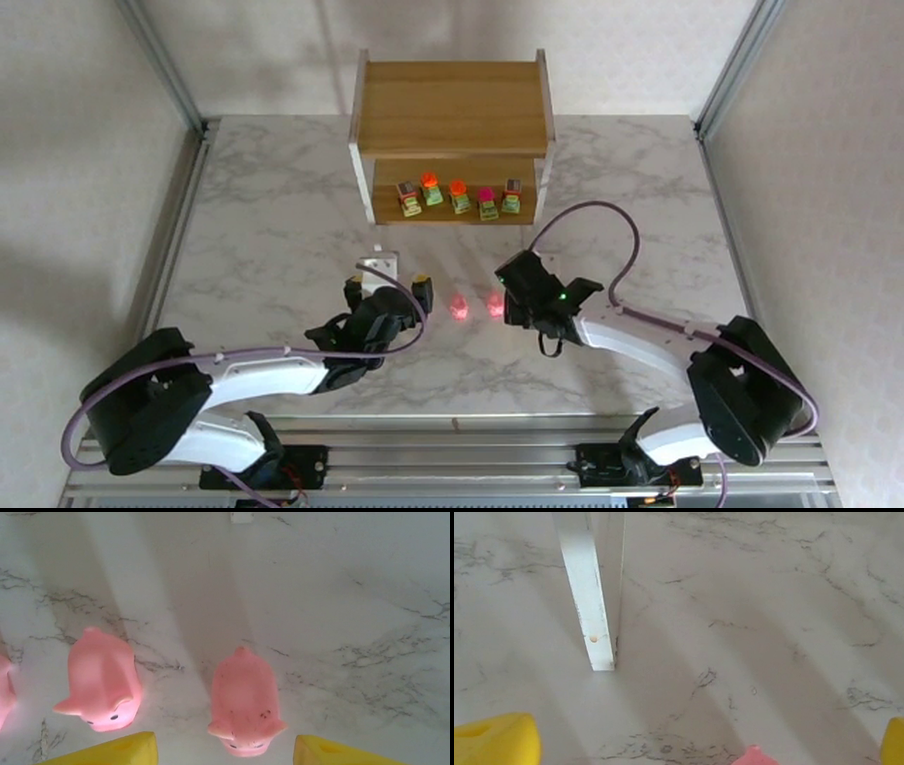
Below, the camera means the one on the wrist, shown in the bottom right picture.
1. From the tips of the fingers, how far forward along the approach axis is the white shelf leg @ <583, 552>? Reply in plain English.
The remaining forward travel before the fingers are even with the white shelf leg @ <583, 552> is 60 millimetres.
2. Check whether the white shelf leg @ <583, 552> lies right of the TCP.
no
